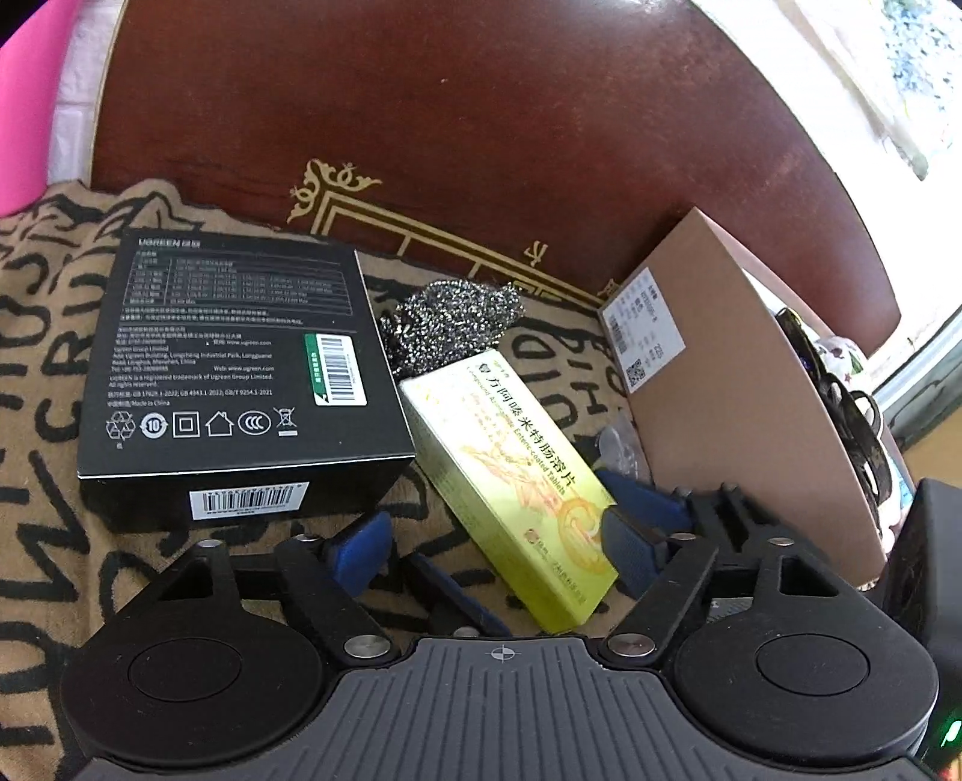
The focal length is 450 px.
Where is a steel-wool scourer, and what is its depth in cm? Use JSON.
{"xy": [451, 325], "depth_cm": 19.8}
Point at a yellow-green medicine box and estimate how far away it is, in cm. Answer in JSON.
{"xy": [511, 481], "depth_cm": 17.9}
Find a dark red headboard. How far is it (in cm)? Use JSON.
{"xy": [481, 133], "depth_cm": 22.8}
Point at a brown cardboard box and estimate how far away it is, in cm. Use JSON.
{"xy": [740, 397], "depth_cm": 22.4}
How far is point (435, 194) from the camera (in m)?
0.26
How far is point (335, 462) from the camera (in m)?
0.12
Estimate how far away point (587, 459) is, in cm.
24.4
